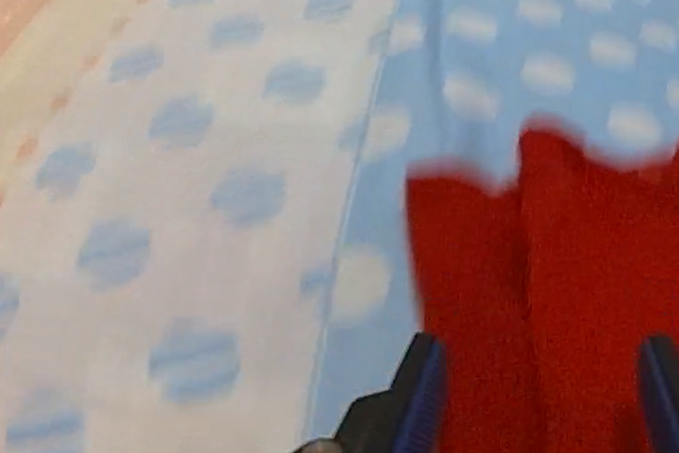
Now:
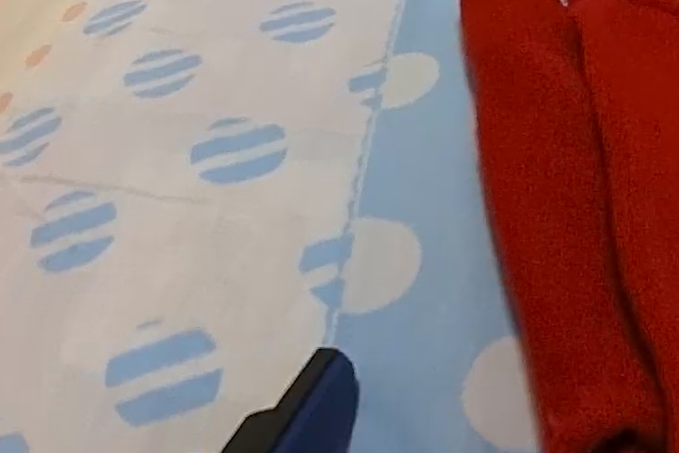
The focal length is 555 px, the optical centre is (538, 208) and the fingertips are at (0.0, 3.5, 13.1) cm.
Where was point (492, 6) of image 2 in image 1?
[441, 221]
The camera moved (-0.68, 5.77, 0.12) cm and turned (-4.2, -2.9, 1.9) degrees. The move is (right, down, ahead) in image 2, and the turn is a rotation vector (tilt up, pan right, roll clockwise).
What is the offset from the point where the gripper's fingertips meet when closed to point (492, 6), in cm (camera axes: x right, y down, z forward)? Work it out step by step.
In image 1: (441, 221)
Lens distortion: small
Without the rotation = (441, 221) rotated by (4.2, 2.9, -1.9) degrees = (469, 183)
Parallax in y = 183 - 6 = 177 px
Pixels from centre = 183 - 208 = -25 px
Depth = (focal length * move down - pixels from centre * move ahead) / parallax = (555 * 5.77 - (-25) * 0.12) / 177 = (3202.35 - (-3)) / 177 = 3205.35 / 177 = 18.1 cm
Right of the camera ~ -1.6 cm
Down from the camera ~ -6.9 cm
Offset = (right, down, depth) - fingertips = (-1.6, -6.9, 18.1) - (0.0, 3.5, 13.1) = (-1.6, -10.4, 5.0) cm
Between the fingers? no
